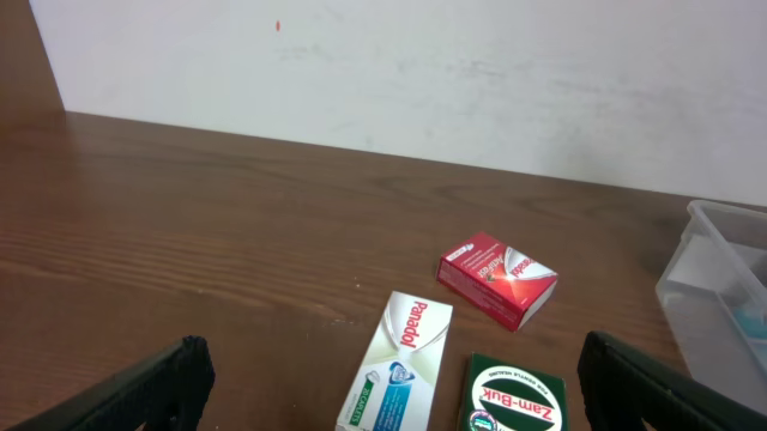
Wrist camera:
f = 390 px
(1) Suppose the small dark green cardboard box located at x=512, y=394 gets bumped rightward in the photo. Does that move it toward the centre?
Solution: no
(2) If you stood in front of the camera, facing it, which way, left or right, would you turn your head to look straight at the small dark green cardboard box located at x=512, y=394?
Solution: left
